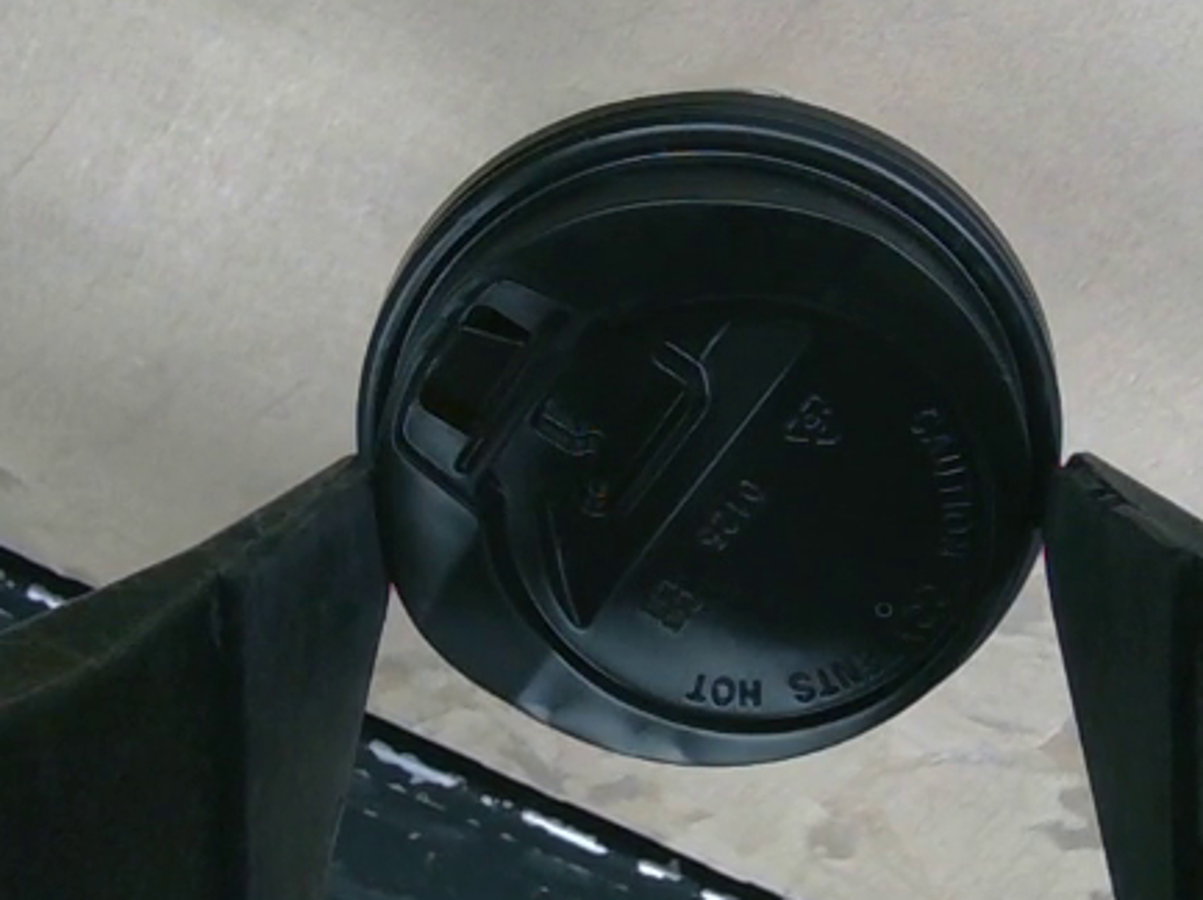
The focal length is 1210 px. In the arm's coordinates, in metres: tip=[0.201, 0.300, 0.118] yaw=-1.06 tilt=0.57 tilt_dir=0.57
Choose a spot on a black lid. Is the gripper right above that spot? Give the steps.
Black lid: at (712, 406)
Where the gripper would land: (718, 478)
Offset right in the picture ≈ 0.000 m
Offset up in the picture ≈ 0.012 m
Picture right, in the arm's axes = (cos(yaw), sin(yaw)) = (cos(-1.06), sin(-1.06)) = (0.489, -0.872)
Picture up, in the arm's axes = (-sin(yaw), cos(yaw)) = (0.872, 0.489)
Move = offset right × picture right + offset up × picture up = 0.000 × (0.489, -0.872) + 0.012 × (0.872, 0.489) = (0.010, 0.006) m
Goal = tip + move = (0.201, 0.300) + (0.010, 0.006) = (0.211, 0.306) m
Length of the move = √(0.010² + 0.006²) = 0.012 m
Lined up (within 0.02 m)? 0.012 < 0.02, so yes
